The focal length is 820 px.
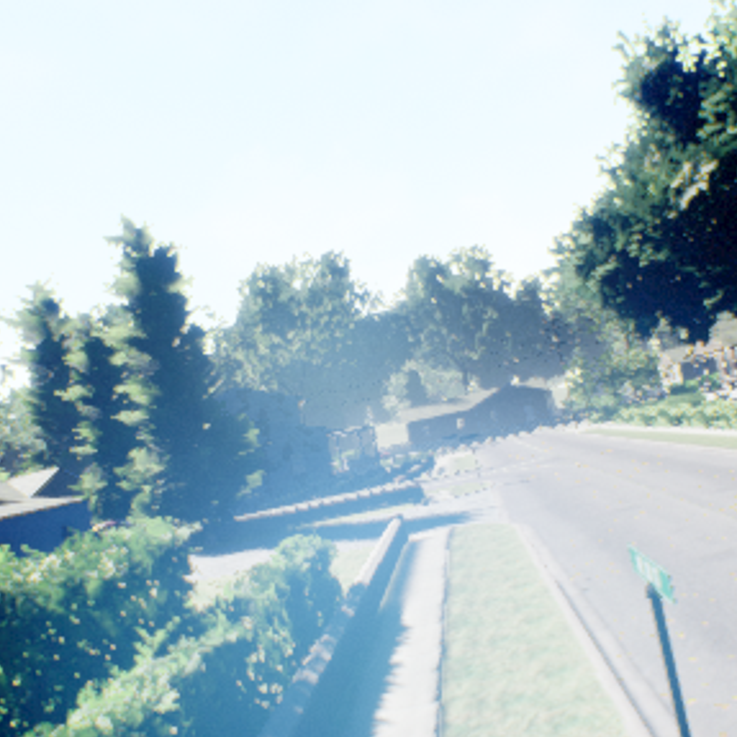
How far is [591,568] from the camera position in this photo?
16101 millimetres

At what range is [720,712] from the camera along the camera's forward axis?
8.13m

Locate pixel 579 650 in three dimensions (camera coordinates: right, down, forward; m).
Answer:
(2.80, 3.80, 10.71)

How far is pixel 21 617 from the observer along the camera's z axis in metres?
9.81

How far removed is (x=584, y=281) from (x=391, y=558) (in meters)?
35.9

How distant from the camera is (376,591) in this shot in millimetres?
16278

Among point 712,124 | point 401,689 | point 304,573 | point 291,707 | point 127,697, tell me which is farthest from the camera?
point 712,124

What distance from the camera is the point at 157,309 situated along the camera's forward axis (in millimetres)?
38454

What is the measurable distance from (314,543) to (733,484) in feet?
46.6

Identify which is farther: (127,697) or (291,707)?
(291,707)

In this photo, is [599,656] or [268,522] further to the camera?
[268,522]

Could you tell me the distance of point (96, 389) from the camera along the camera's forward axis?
56.0 meters

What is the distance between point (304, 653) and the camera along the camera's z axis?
11426 millimetres

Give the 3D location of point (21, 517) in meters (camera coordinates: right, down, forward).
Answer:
(-13.59, 5.97, 31.78)

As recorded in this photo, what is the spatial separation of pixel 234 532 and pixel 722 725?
3440 cm

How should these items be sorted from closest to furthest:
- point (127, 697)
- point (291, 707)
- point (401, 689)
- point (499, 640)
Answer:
point (127, 697) → point (291, 707) → point (401, 689) → point (499, 640)

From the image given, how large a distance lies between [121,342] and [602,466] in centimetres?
2290

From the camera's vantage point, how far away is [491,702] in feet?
31.1

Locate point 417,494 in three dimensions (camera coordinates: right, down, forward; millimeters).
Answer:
(2209, 5879, 37029)

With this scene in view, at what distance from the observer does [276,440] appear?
202ft

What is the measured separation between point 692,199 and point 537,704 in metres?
39.0

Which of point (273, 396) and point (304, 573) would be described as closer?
point (304, 573)

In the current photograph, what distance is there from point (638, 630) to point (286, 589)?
5070 mm
